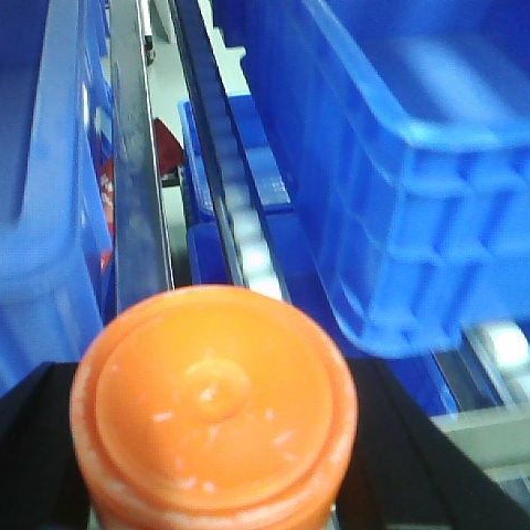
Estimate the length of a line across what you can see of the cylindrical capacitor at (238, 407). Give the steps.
Actual size ~ 4.4 cm
Edge pixels: (70, 407), (358, 407)
Size in pixels = 358 - 70 = 288 px
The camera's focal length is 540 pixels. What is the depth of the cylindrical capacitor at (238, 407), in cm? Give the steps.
Distance from the camera = focal length * actual size / size in pixels = 540 * 4.4 / 288 = 8.2 cm
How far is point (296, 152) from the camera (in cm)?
44.7
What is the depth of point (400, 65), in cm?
60.7
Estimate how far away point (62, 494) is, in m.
0.077
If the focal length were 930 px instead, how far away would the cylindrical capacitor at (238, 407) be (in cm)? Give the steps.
Distance from the camera = focal length * actual size / size in pixels = 930 * 4.4 / 288 = 14.2 cm
